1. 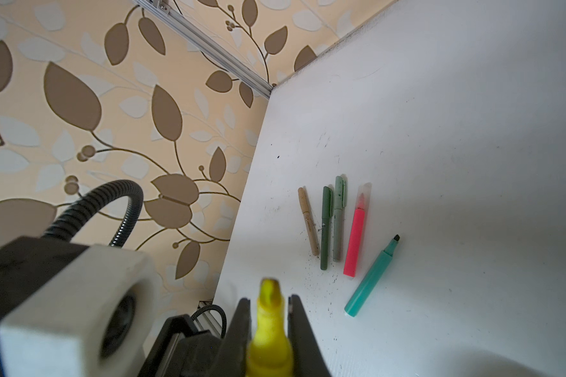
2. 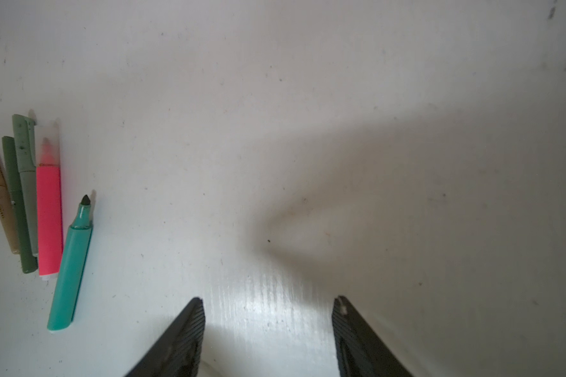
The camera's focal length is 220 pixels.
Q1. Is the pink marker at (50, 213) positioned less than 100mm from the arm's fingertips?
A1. no

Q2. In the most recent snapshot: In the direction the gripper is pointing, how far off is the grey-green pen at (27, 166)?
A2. 142mm

